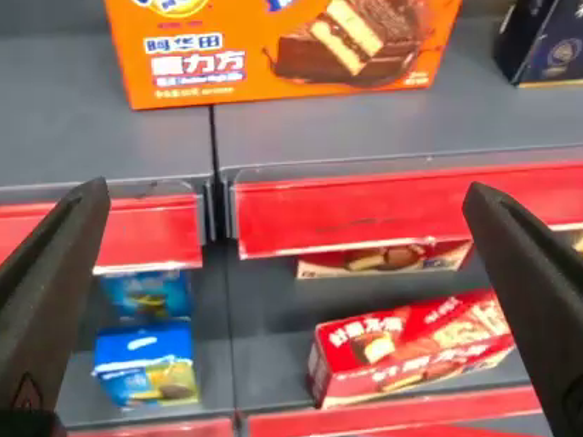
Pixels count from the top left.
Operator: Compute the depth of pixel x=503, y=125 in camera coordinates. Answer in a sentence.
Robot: By my estimate, pixel x=503, y=125 is 26.7 centimeters from the camera.
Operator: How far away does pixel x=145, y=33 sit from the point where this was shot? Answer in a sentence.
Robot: Looking through the camera, pixel x=145, y=33 is about 22.4 centimeters away.
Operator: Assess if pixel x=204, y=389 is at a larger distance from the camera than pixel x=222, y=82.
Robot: yes
